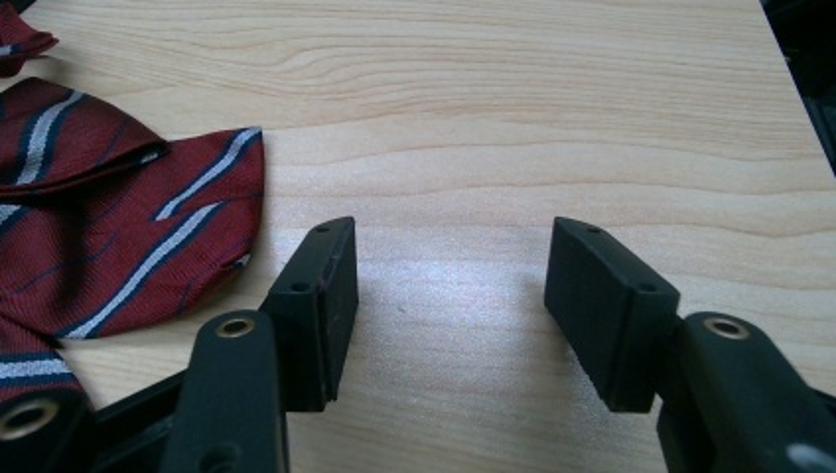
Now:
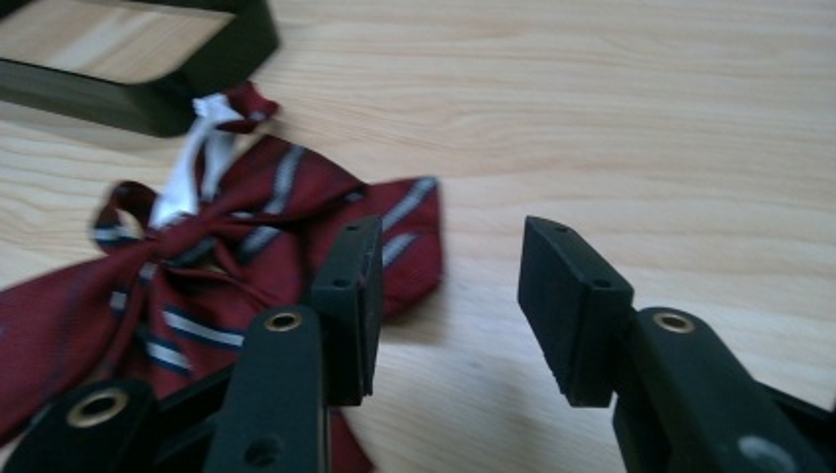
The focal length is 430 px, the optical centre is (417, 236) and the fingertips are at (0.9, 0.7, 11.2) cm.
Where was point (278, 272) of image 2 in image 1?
[24, 264]
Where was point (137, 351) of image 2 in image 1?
out of view
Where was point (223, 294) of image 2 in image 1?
out of view
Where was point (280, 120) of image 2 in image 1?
[62, 60]
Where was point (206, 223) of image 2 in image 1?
out of view
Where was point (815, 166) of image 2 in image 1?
[685, 103]
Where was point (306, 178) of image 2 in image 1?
[79, 136]
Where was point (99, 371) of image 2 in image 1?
out of view
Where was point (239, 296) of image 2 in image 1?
out of view
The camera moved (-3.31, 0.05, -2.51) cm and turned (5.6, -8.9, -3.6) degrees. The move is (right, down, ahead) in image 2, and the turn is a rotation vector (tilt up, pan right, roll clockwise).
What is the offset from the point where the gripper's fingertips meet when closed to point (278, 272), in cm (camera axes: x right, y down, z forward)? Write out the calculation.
Same point in image 1: (24, 264)
Lens distortion: small
Corrected for the turn = (24, 264) rotated by (-5.6, 8.9, 3.6) degrees = (128, 281)
Shift in x = 128 - 278 = -150 px
Pixels from centre = 128 - 417 = -289 px
Depth = (focal length * move right - pixels from centre * move ahead) / shift = (430 * (-3.31) - (-289) * (-2.51)) / (-150) = (-1423.3 - 725.39) / (-150) = -2148.69 / (-150) = 14.3 cm
Right of the camera = (x - centre x) * depth / focal length = (278 - 417) * 14.3 / 430 = -4.6 cm
Down from the camera = (y - centre y) * depth / focal length = (272 - 236) * 14.3 / 430 = 1.2 cm
From the fingertips = (right, down, depth) - fingertips = (-4.6, 1.2, 14.3) - (0.9, 0.7, 11.2) = (-5.5, 0.5, 3.1) cm
Is that point where the fingertips would close? no
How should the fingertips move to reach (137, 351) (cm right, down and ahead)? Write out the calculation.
Same point in image 1: out of view, so can't triangulate
Estimated depth ≈ 13.2 cm
Right of the camera = (x - centre x) * depth / focal length = (137 - 417) * 13.2 / 430 = -8.6 cm
Down from the camera = (y - centre y) * depth / focal length = (351 - 236) * 13.2 / 430 = 3.5 cm
From the fingertips = (right, down, depth) - fingertips = (-8.6, 3.5, 13.2) - (0.9, 0.7, 11.2) = (-9.5, 2.8, 2.0) cm
Is that point where the fingertips would close? no
